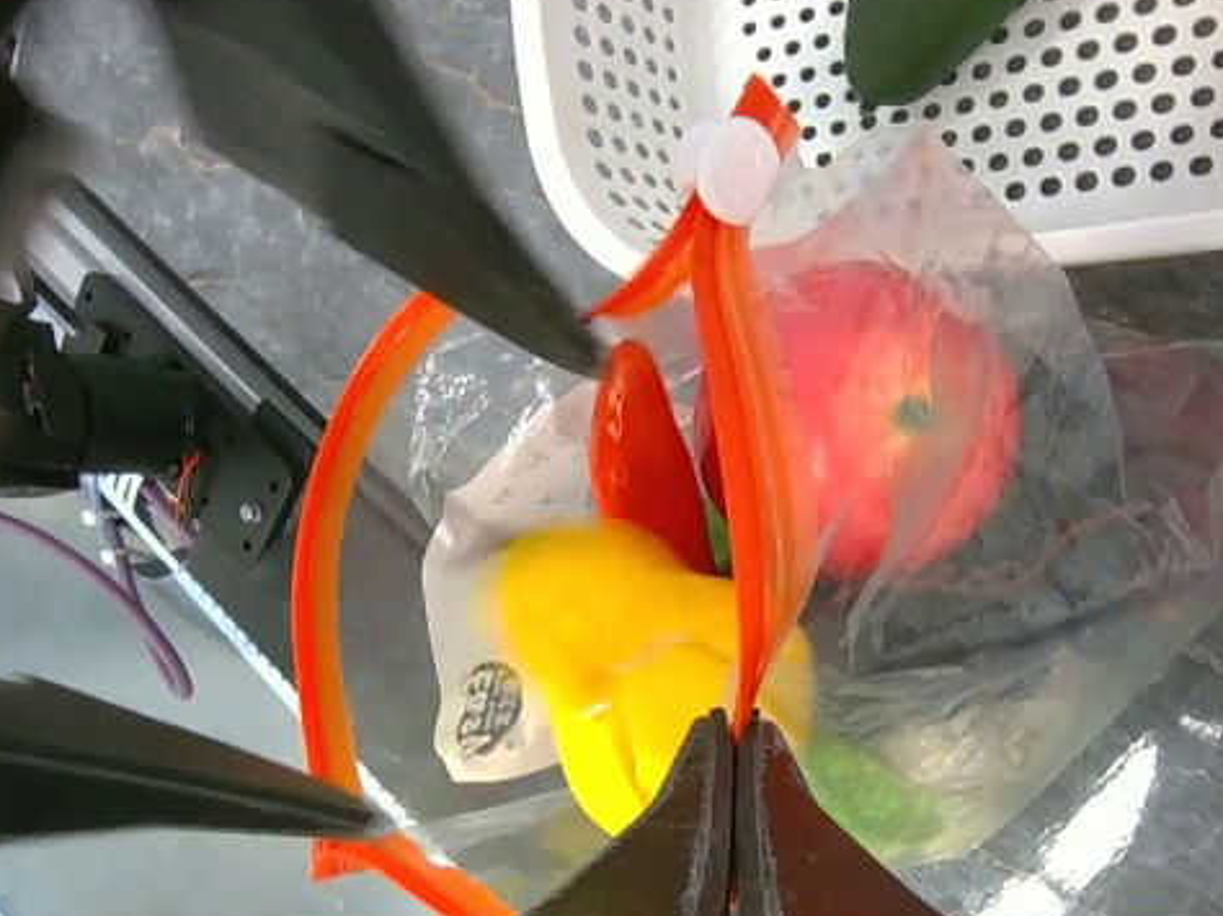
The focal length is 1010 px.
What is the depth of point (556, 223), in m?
0.44
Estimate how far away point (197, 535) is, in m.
0.57
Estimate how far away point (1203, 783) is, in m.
0.35
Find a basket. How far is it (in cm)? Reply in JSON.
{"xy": [1149, 122], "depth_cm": 33.3}
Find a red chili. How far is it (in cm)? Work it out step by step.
Pixel: (643, 478)
Edges: (592, 473), (688, 452)
Apparent size = √((688 − 592)² + (473 − 452)²) = 98 px
True size ≈ 2.3 cm
Distance = focal length × true size ÷ apparent size = 1010 × 2.3 ÷ 98 = 23.7 cm
